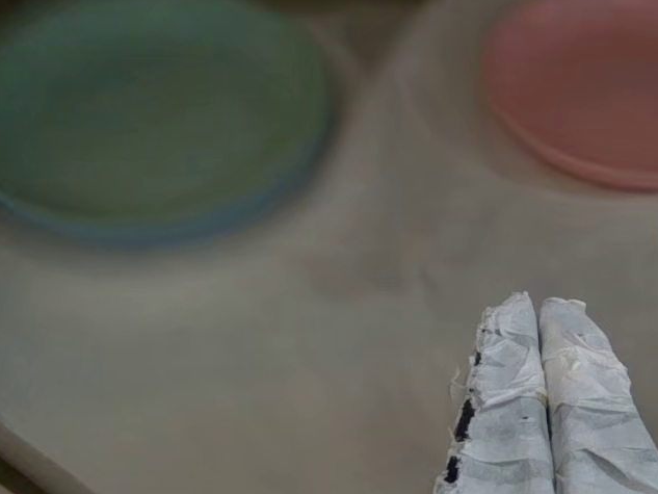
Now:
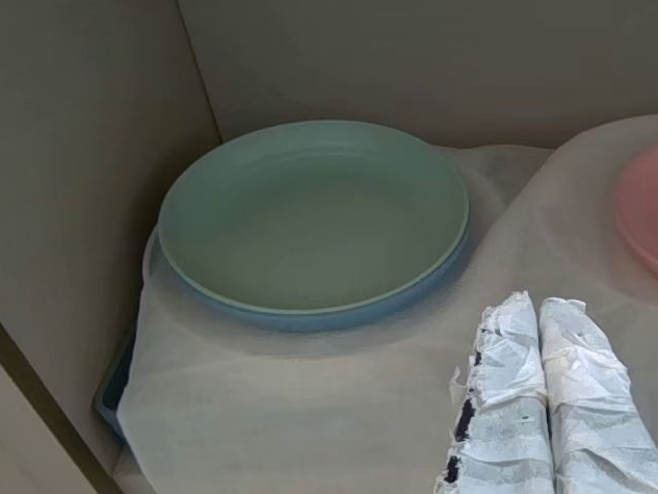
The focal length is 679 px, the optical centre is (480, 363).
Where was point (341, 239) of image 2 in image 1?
[180, 129]
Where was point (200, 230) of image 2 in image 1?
[3, 128]
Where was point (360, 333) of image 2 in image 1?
[215, 240]
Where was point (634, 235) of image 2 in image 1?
[507, 106]
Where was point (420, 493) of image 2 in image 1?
[306, 401]
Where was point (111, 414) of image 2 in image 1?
out of view
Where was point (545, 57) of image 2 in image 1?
out of view
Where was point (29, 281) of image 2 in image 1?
out of view
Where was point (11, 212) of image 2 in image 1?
out of view
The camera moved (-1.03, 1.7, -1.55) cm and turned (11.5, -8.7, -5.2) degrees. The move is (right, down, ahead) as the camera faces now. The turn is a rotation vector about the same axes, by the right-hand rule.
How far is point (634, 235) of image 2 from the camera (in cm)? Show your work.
Same point in image 1: (507, 106)
Lens distortion: small
With the camera's turn undone = (507, 106) rotated by (-11.5, 8.7, 5.2) degrees = (624, 257)
Shift in y = 257 - 235 = 22 px
Pixels from centre = 257 - 363 = -106 px
Depth = (focal length · move down - pixels from centre · move ahead) / shift = (679 · 1.7 - (-106) · (-1.55)) / 22 = (1154.3 - 164.3) / 22 = 990 / 22 = 45.0 cm
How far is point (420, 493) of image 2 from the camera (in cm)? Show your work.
Same point in image 1: (306, 401)
Lens distortion: small
With the camera's turn undone = (306, 401) rotated by (-11.5, 8.7, 5.2) degrees = (400, 527)
Shift in y = 527 - 493 = 34 px
Pixels from centre = 527 - 363 = 164 px
Depth = (focal length · move down - pixels from centre · move ahead) / shift = (679 · 1.7 - 164 · (-1.55)) / 34 = (1154.3 - (-254.2)) / 34 = 1408.5 / 34 = 41.4 cm
